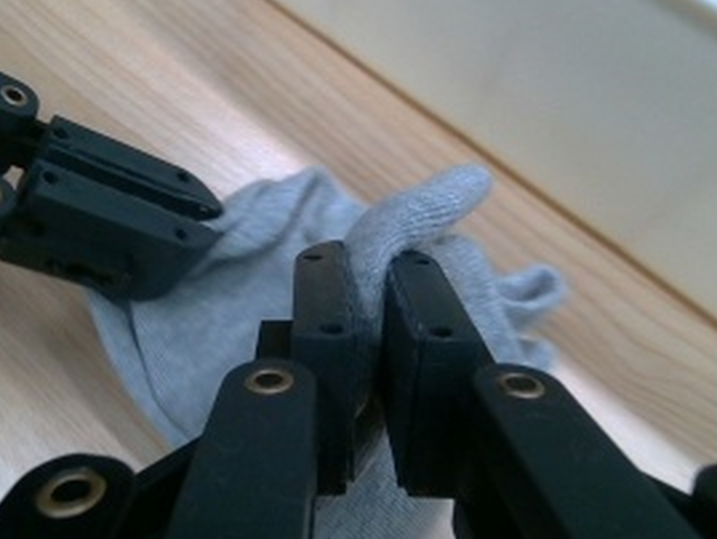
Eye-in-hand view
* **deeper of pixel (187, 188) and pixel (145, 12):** Pixel (145, 12).
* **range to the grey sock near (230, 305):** 14 cm.
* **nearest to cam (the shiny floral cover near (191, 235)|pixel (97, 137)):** Shiny floral cover not found.
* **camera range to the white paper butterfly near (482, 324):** Can't see any white paper butterfly.
